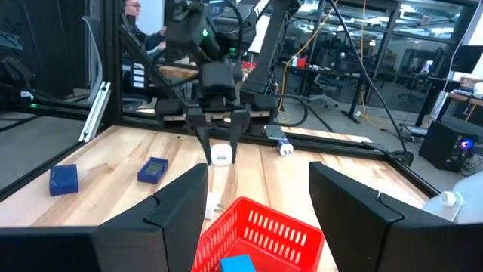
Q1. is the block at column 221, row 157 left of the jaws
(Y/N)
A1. Y

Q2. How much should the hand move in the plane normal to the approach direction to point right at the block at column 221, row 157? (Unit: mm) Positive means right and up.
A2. [-37, -95]

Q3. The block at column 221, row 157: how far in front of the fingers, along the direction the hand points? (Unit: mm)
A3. 211

